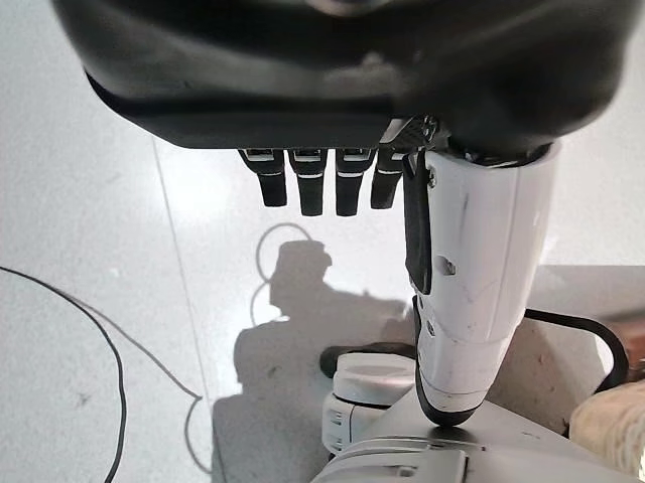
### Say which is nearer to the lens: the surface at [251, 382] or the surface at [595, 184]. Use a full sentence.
Of the surface at [251, 382] and the surface at [595, 184], the shallower in depth is the surface at [251, 382].

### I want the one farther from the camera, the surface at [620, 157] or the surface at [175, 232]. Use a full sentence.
Looking at the surface at [620, 157] and the surface at [175, 232], the one further back is the surface at [620, 157].

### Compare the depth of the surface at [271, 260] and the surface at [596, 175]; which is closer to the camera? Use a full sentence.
Depth-wise, of the surface at [271, 260] and the surface at [596, 175], the nearer is the surface at [271, 260].

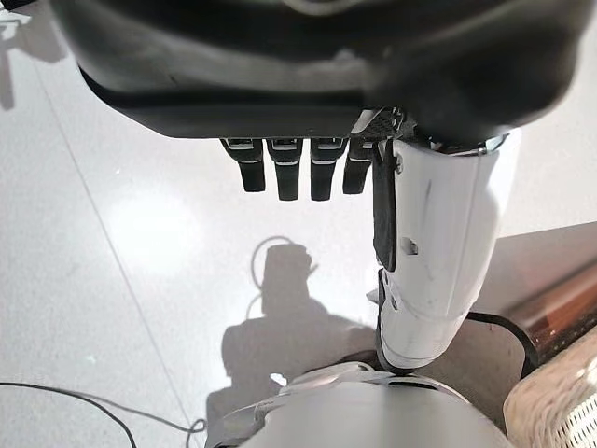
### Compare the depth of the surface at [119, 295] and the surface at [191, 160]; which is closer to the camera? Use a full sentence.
Depth-wise, of the surface at [119, 295] and the surface at [191, 160], the nearer is the surface at [119, 295].

